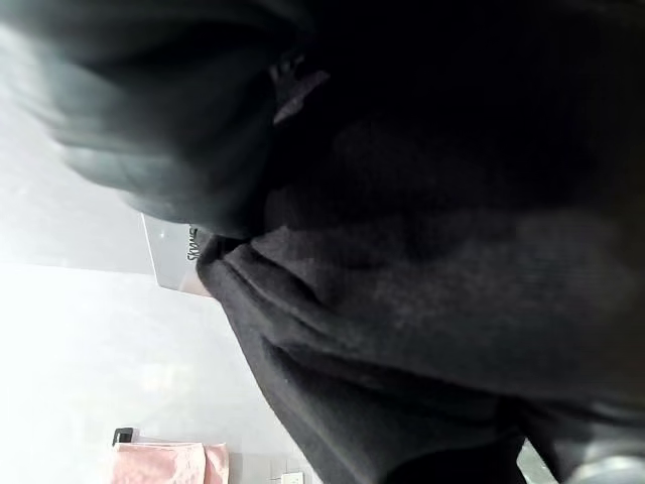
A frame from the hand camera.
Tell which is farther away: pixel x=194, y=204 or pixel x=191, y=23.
pixel x=194, y=204
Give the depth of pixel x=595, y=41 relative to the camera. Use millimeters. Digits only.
63
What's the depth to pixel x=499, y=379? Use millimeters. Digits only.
70
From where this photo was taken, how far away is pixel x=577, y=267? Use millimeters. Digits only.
77
